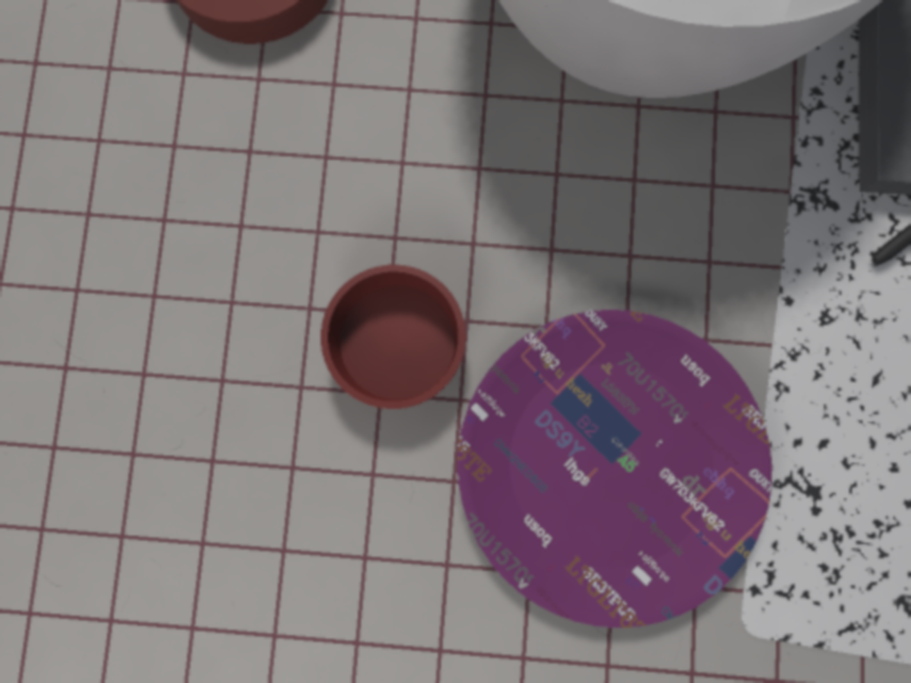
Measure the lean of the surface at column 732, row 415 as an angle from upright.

Around 70°.

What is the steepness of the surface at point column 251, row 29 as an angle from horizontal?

Around 89°.

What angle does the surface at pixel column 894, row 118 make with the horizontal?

Around 0°.

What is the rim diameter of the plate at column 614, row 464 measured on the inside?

Around 15.7 cm.

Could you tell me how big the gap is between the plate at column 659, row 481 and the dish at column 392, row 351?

Around 1.4 cm.

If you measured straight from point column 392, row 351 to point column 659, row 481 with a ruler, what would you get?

Around 16.0 cm.

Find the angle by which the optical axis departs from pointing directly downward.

Around 7°.

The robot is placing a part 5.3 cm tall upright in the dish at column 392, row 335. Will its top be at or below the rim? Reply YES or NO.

NO.

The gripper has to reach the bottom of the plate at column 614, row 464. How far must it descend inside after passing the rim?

Around 0.9 cm.

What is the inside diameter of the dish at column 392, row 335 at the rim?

Around 6.8 cm.

